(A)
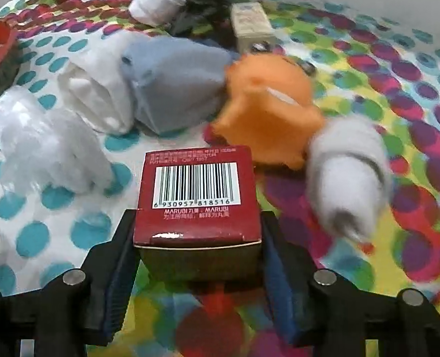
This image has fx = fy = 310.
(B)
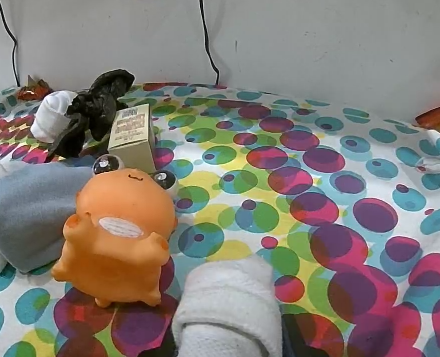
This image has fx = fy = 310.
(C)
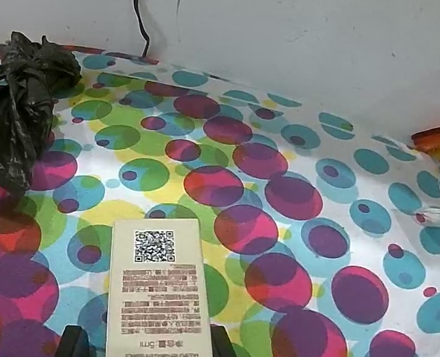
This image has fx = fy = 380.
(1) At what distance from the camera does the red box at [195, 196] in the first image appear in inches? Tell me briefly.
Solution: Maybe 4.3 inches.
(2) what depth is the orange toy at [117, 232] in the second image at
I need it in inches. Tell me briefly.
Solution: Estimated at 4.6 inches.
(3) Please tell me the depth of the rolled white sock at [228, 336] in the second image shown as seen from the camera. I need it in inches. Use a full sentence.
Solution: The camera is 3.1 inches from the rolled white sock at [228, 336] in the second image shown.
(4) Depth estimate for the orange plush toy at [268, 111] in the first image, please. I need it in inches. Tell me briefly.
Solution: That's 5.3 inches.
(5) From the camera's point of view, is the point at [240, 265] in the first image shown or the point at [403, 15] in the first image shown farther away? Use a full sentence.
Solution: I think the point at [403, 15] in the first image shown.
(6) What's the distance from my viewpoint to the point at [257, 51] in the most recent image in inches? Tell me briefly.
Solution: 9.9 inches from the camera.
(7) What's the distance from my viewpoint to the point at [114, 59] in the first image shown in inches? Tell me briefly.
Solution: It's about 6.6 inches away.
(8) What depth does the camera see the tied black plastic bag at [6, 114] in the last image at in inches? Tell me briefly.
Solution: I'd estimate 6.1 inches.
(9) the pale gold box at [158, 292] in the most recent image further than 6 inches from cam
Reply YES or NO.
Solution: NO
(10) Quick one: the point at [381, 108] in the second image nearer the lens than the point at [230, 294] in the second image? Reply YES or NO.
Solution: NO
